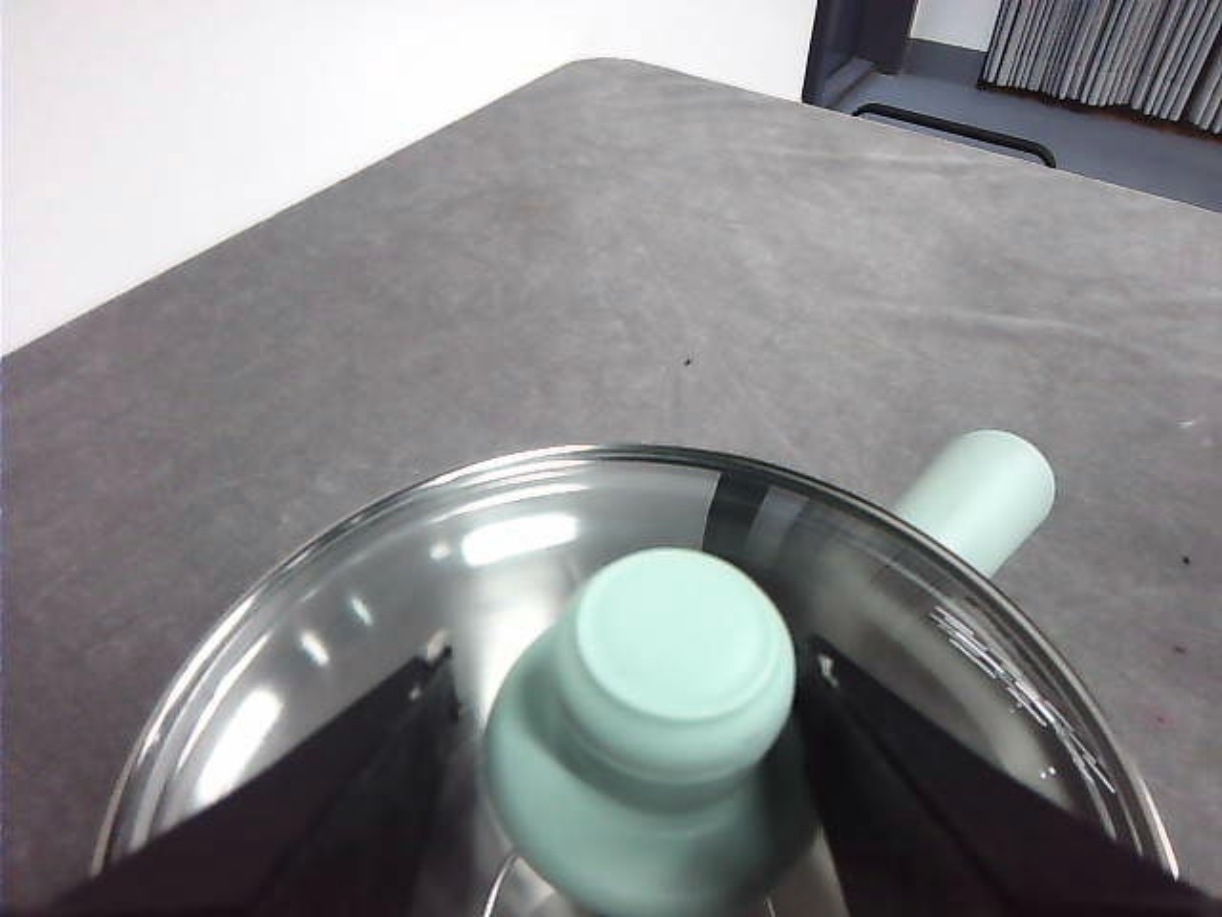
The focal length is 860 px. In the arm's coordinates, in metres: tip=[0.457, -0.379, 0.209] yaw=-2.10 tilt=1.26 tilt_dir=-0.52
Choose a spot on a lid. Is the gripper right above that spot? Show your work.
Lid: at (472, 554)
Spot straight below the gripper: (632, 668)
Error right in the picture ≈ -0.035 m
Error up in the picture ≈ 0.054 m
Picture right, in the arm's axes = (cos(yaw), sin(yaw)) = (cos(-2.10), sin(-2.10)) = (-0.505, -0.863)
Picture up, in the arm's axes = (-sin(yaw), cos(yaw)) = (0.863, -0.505)
Move = error right × picture right + error up × picture up = -0.035 × (-0.505, -0.863) + 0.054 × (0.863, -0.505) = (0.064, 0.003) m
Target = tip + move = (0.457, -0.379) + (0.064, 0.003) = (0.521, -0.376) m
Length of the move = √(0.064² + 0.003²) = 0.064 m
Lined up (within 0.02 m)? 0.064 ≥ 0.02, so no
